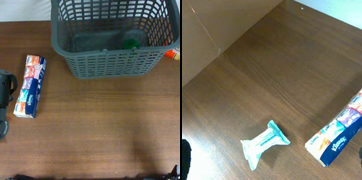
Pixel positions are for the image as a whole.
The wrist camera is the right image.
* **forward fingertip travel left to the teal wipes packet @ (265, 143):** 255 mm.
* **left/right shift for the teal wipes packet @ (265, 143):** Left 43 mm.
